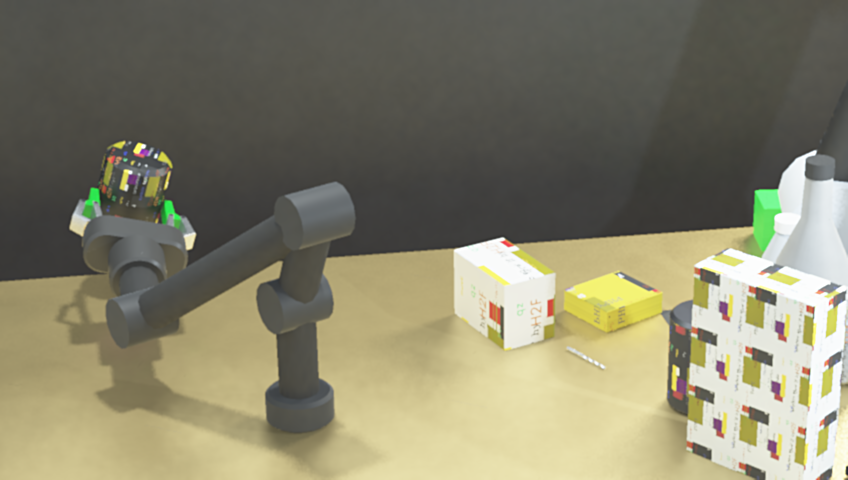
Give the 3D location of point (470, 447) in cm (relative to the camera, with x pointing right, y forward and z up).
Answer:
(4.9, 206.3, -21.9)

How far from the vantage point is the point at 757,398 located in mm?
1958

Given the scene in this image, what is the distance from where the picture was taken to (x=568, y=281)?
2.433 meters

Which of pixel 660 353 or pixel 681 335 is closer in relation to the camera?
pixel 681 335

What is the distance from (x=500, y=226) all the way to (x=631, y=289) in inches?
16.93

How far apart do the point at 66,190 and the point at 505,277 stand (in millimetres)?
699

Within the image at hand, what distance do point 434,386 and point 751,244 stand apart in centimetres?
55.4

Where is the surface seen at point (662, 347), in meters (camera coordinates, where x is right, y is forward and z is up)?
(0.276, 2.265, -0.124)

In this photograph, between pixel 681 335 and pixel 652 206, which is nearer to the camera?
pixel 681 335

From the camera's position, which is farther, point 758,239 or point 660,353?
point 758,239

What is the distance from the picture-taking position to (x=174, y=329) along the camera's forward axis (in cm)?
214.9

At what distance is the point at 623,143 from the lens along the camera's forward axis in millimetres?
2717

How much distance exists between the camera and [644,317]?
233.1 cm

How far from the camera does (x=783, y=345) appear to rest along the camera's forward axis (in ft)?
6.279

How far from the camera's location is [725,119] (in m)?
2.724

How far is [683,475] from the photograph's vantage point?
2004 millimetres

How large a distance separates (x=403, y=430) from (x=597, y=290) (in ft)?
1.196
